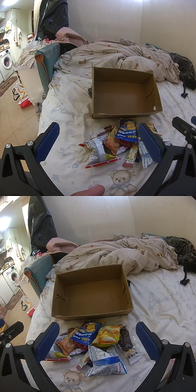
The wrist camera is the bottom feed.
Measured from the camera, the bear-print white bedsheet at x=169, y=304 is 31 centimetres away.
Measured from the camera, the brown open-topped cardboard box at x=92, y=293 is 42 centimetres away.
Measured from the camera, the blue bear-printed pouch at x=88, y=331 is 28 centimetres away.
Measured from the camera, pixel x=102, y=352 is 20 centimetres away.
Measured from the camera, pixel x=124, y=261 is 51 centimetres away.
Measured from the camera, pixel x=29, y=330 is 35 centimetres away.
